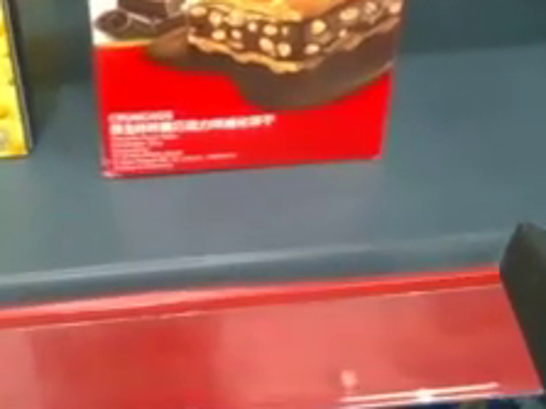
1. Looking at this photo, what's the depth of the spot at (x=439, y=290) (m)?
0.252
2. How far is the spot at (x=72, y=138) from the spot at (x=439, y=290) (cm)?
14.3
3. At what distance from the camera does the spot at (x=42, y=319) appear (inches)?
8.9
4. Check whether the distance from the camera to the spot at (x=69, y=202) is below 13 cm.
no
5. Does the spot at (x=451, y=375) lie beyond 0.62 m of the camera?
no
